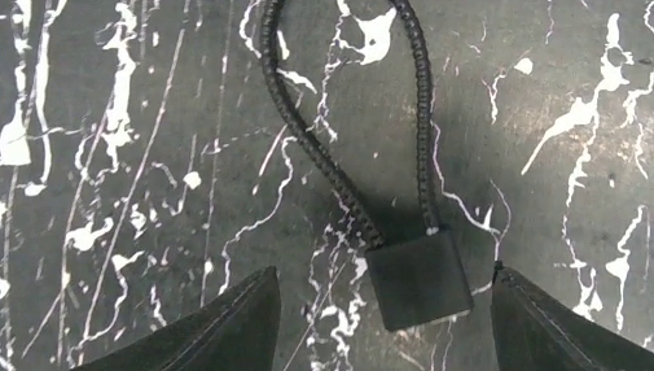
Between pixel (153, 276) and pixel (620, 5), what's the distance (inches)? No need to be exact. ~8 inches
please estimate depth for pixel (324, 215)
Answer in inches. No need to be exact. ~9 inches
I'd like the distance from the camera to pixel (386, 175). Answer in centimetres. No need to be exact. ~21 centimetres
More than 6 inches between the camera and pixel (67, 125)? Yes
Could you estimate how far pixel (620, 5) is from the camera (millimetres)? ~189 millimetres
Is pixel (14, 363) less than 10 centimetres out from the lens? No
